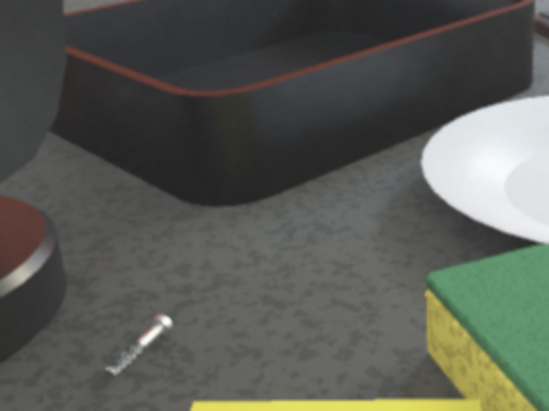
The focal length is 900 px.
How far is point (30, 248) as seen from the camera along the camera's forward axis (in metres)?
0.414

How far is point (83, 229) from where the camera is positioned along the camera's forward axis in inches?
19.93

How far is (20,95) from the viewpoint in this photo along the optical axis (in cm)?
33.3

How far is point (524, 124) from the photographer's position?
0.551 meters

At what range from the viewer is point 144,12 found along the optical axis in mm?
710

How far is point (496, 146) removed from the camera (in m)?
0.532

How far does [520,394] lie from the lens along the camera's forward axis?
295mm

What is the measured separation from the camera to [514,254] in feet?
1.190

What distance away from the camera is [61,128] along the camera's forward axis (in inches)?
24.75
